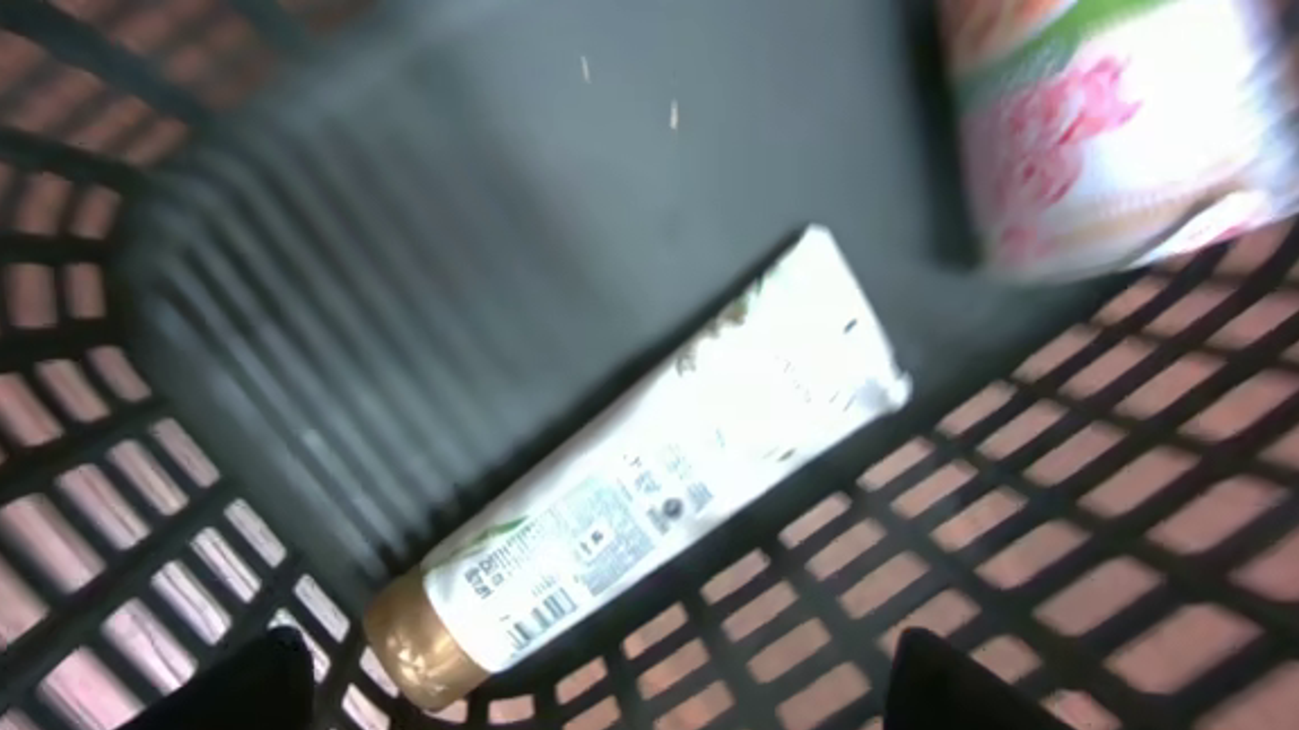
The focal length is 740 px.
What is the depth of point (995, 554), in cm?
20.9
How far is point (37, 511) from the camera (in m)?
0.18
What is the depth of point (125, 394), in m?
0.23
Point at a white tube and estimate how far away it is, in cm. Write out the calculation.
Position in the image: (642, 462)
Endpoints: (370, 643), (870, 305)
Size in the image = sqrt((870 - 370)^2 + (643 - 305)^2) = 604 px
Physical size: about 20.9 cm
Depth = focal length * physical size / size in the image = 740 * 20.9 / 604 = 25.6 cm
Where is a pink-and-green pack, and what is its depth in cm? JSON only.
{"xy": [1094, 123], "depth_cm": 20.4}
